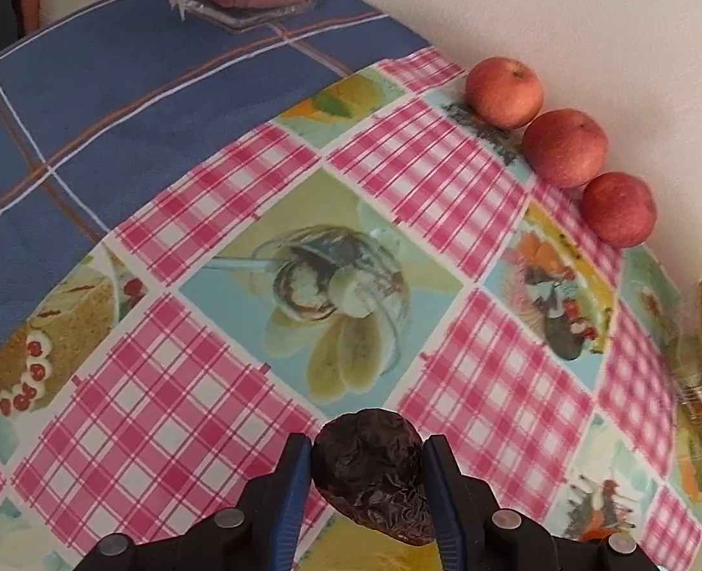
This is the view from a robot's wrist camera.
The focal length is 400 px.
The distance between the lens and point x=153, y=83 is 23 cm.
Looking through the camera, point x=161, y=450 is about 14 cm away.
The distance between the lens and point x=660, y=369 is 28 cm.
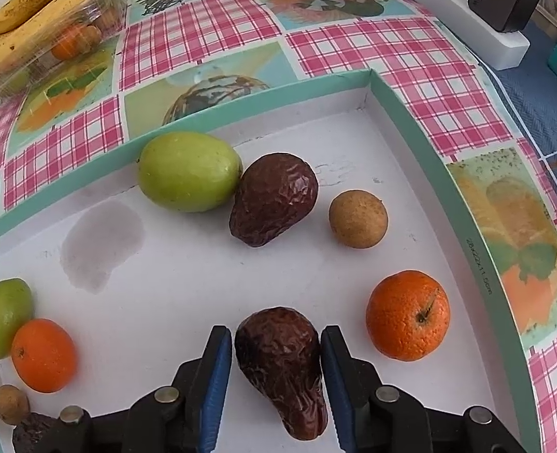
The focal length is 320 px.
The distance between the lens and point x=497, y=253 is 14 cm.
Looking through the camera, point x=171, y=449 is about 6 cm away.
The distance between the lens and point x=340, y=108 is 17 cm.
